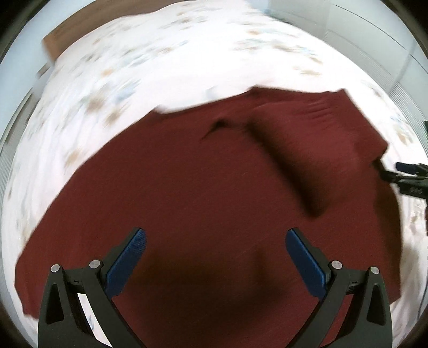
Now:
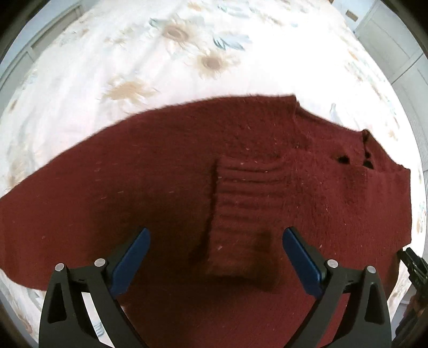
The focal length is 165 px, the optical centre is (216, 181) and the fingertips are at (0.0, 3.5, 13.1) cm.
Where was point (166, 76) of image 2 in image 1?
[91, 139]
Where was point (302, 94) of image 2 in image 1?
[175, 97]
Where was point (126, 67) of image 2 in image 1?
[71, 142]
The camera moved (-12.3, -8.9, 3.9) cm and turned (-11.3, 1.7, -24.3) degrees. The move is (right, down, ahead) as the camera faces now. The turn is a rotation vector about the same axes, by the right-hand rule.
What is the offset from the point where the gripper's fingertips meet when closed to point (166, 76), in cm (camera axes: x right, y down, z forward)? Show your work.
In image 1: (91, 139)
Lens distortion: too large to triangulate
Depth by eye ≈ 16.8 cm
Right of the camera ≈ -6.2 cm
Down from the camera ≈ -12.9 cm
From the fingertips = (right, down, depth) − fingertips = (-6.2, -12.9, 16.8) − (0.0, 3.5, 13.1) = (-6.2, -16.4, 3.7) cm
Is that point where the fingertips would close? no
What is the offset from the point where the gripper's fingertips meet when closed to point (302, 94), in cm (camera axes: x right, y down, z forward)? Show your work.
In image 1: (175, 97)
Lens distortion: too large to triangulate
Depth by eye ≈ 18.6 cm
Right of the camera ≈ 12.1 cm
Down from the camera ≈ -12.3 cm
From the fingertips = (right, down, depth) − fingertips = (12.1, -12.3, 18.6) − (0.0, 3.5, 13.1) = (12.1, -15.8, 5.5) cm
Is that point where the fingertips would close? no
